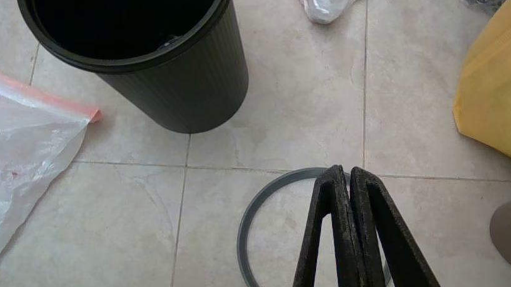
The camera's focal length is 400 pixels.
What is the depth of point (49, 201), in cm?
67.9
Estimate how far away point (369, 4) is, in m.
0.742
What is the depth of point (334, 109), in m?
0.707
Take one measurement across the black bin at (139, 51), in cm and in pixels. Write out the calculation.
True size ≈ 24.2 cm
Endpoints: (48, 51), (242, 51)
Size in the image = 242 - 48 = 194 px
